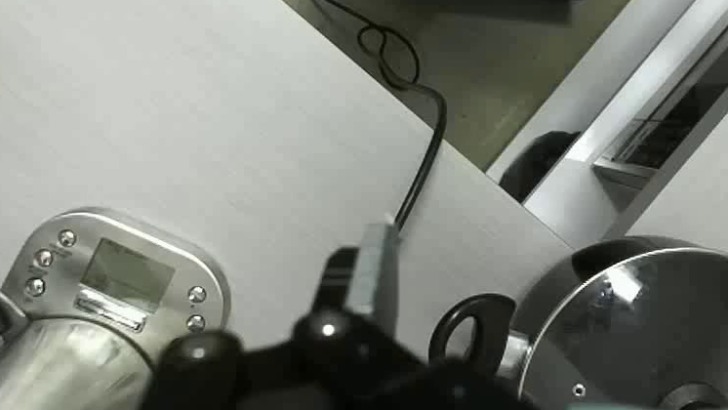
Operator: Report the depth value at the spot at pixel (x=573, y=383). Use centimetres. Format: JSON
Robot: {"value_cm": 52.2}
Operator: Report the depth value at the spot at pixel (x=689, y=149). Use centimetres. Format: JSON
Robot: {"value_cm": 62.7}
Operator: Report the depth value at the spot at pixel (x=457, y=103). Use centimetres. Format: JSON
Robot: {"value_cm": 155.0}
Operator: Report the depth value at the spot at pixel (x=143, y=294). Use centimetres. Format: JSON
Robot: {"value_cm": 60.0}
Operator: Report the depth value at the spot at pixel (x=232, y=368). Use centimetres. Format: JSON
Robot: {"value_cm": 10.8}
